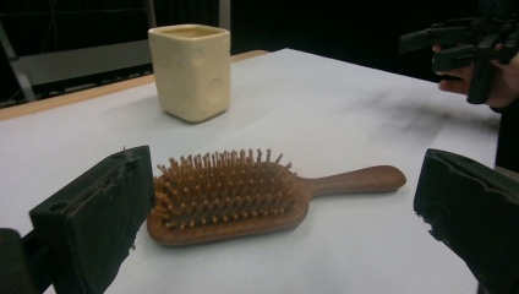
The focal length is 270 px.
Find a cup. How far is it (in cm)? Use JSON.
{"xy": [190, 47], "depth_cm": 30.1}
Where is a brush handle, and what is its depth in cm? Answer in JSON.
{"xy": [375, 179], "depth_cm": 25.3}
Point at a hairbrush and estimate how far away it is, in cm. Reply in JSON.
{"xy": [231, 195], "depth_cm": 20.9}
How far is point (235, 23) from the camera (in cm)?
171.5
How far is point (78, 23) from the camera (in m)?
1.46
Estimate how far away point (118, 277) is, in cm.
17.8
